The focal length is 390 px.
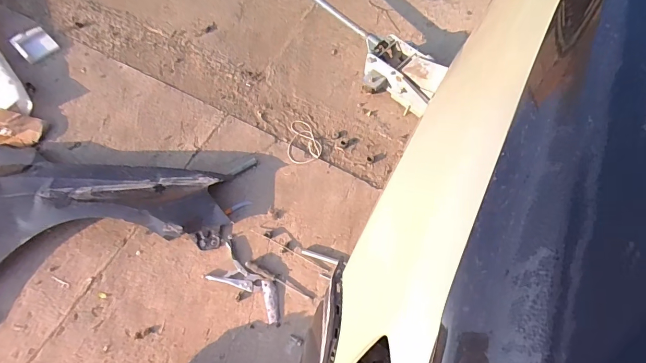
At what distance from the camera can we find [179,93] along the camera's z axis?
173.8cm

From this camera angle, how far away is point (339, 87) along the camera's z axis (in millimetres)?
1787

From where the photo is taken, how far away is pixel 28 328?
1.312 metres

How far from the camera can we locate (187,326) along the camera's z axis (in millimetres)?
1314

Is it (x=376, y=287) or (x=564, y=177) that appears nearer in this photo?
(x=564, y=177)

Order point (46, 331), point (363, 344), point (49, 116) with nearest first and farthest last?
point (363, 344) < point (46, 331) < point (49, 116)

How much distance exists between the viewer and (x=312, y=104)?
174.0cm

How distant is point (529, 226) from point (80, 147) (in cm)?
168.0

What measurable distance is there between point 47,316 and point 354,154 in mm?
1263

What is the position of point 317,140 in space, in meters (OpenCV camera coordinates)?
(-0.024, -0.178, 1.658)

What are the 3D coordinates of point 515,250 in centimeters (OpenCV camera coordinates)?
(23.1, 8.2, 46.3)

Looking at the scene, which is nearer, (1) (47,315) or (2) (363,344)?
(2) (363,344)

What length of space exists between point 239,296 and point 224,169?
502 mm

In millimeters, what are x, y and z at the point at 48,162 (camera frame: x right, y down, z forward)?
(-1069, -72, 1502)

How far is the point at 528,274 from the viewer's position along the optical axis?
0.444m

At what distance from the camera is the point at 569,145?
48.5 centimetres

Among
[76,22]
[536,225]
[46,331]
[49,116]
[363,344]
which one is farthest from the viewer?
[76,22]

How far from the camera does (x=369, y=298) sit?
1.911 ft

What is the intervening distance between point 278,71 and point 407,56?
59.9 centimetres

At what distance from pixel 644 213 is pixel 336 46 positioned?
5.418 feet

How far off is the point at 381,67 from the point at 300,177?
59.6 centimetres

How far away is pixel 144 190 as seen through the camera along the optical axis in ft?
4.729

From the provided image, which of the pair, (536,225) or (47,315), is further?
(47,315)
